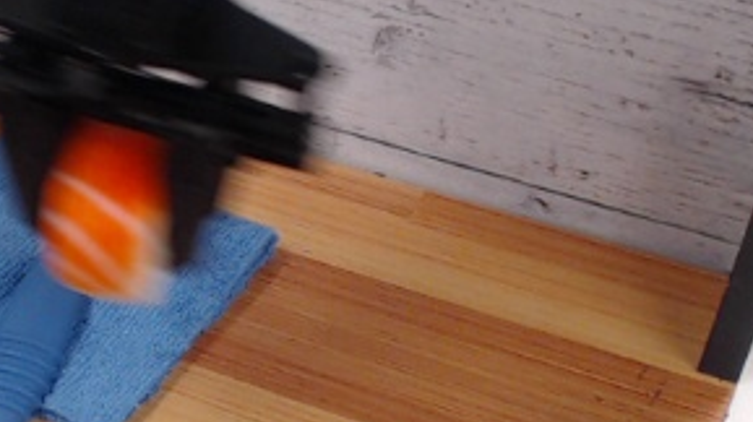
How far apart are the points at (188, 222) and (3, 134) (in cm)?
5.3
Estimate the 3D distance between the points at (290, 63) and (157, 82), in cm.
3.9
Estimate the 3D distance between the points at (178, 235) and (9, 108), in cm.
5.4
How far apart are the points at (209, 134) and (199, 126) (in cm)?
0.3
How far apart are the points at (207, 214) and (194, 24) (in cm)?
4.9
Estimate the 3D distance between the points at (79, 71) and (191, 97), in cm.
3.0
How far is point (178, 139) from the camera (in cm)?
38.6
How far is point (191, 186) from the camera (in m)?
0.396
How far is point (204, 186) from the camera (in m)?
0.394
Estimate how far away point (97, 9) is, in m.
0.371
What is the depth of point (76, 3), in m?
0.372
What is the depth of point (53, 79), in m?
0.399
